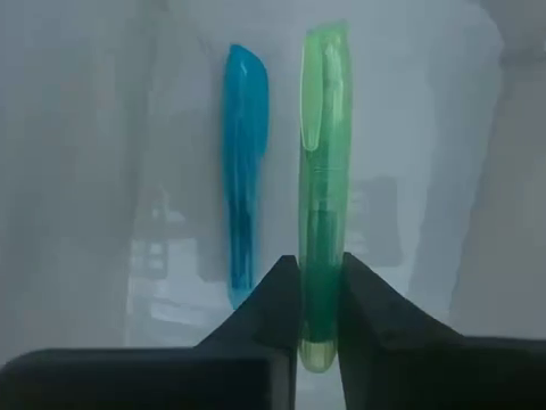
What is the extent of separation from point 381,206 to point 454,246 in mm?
33

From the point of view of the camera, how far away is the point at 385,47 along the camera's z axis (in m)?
0.128

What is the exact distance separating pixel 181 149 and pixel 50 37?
2.02 inches

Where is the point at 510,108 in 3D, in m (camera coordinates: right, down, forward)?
(0.083, -0.034, 0.127)

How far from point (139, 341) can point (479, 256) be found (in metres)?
0.131

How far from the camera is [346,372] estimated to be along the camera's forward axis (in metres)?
0.080

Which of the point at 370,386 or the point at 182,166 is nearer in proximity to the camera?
the point at 370,386

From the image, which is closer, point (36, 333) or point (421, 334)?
point (421, 334)

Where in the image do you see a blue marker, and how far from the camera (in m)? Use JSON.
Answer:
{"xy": [245, 171], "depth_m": 0.128}

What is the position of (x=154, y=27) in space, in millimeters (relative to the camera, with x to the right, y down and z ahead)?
(-39, -58, 120)

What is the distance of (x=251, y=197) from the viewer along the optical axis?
13.1 centimetres

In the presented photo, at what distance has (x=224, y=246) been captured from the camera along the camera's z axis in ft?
0.444

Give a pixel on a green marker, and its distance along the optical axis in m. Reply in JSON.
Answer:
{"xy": [321, 171], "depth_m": 0.087}

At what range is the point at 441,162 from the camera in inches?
5.32

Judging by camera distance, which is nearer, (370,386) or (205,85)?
(370,386)

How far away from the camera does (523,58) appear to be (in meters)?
0.122

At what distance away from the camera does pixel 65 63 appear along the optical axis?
12.0cm

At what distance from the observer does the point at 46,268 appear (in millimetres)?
132

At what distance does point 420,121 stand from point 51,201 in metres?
0.134
